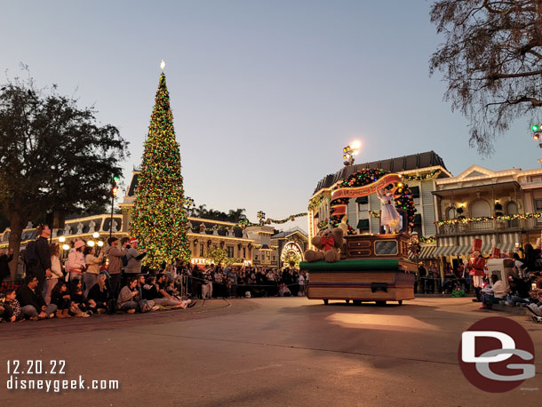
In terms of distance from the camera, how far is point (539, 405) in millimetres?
3014

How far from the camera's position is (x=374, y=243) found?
13.3 metres

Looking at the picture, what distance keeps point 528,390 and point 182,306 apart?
1069 cm

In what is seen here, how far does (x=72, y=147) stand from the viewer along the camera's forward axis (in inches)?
912

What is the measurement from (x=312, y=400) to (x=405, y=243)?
11.8 m

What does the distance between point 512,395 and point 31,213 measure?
25061mm

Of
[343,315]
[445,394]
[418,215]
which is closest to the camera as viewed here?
[445,394]

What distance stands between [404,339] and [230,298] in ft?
52.5

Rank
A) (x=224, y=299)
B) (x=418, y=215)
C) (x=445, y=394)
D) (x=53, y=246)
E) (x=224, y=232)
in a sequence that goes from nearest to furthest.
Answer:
1. (x=445, y=394)
2. (x=53, y=246)
3. (x=224, y=299)
4. (x=418, y=215)
5. (x=224, y=232)

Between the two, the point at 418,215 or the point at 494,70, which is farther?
the point at 418,215

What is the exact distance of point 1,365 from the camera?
4.37m

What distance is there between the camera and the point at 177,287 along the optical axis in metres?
19.1

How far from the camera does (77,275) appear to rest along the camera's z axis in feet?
38.0

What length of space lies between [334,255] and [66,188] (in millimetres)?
17091

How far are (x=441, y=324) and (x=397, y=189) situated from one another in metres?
7.94

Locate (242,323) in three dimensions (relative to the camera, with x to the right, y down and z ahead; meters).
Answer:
(-0.58, 2.42, 8.30)

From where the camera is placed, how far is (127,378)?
12.5 ft

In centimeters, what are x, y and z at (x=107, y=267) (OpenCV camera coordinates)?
(-459, 181, 1163)

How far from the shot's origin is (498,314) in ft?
35.2

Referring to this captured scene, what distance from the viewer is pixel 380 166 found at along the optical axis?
4631cm

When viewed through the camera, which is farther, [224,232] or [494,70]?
[224,232]

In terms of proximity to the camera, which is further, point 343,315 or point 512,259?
point 512,259

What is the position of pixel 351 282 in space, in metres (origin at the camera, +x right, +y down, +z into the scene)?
(2.53, 2.47, 13.00)
